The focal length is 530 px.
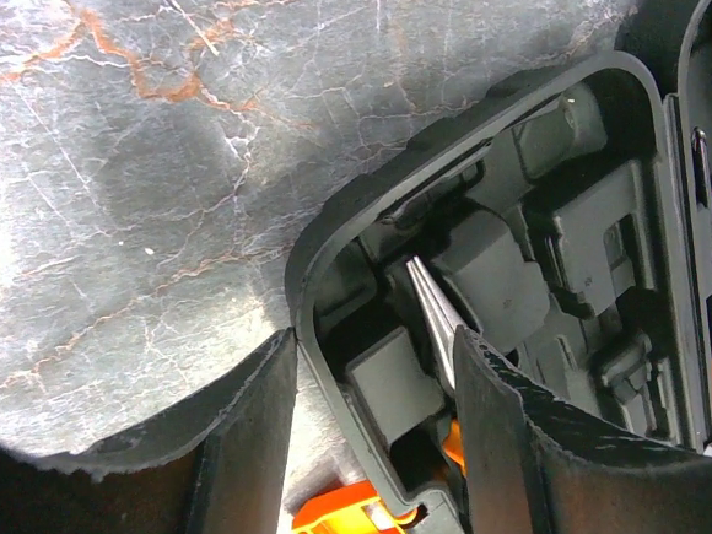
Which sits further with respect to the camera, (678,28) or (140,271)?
(678,28)

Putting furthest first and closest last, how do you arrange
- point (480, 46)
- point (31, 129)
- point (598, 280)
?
1. point (598, 280)
2. point (480, 46)
3. point (31, 129)

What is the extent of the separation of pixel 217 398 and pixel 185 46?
0.307 feet

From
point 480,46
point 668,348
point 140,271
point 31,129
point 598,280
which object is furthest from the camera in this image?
point 668,348

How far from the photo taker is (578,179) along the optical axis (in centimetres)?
18.5

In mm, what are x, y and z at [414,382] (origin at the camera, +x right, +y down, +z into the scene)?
(19, 38, 172)

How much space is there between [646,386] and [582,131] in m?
0.130

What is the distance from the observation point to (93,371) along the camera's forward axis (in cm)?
15.7

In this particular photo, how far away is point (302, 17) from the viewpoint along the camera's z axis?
0.489 feet

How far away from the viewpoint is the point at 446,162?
143 mm

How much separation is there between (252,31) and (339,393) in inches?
4.10

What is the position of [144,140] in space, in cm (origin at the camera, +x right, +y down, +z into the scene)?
(-5.5, -3.3, 14.3)

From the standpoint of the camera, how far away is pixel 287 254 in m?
0.170

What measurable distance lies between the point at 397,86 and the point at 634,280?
0.419 feet

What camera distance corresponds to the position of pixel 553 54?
7.36 inches

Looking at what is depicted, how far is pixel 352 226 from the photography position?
0.450 ft

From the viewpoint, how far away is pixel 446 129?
15.6 cm

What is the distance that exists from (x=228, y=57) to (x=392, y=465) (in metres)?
0.135

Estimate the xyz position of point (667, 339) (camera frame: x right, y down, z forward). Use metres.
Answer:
(0.137, 0.032, 0.226)

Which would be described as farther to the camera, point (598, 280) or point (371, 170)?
point (598, 280)

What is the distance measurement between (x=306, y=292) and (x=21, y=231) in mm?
74

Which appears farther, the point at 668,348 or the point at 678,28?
the point at 668,348

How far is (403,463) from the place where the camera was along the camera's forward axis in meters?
0.181
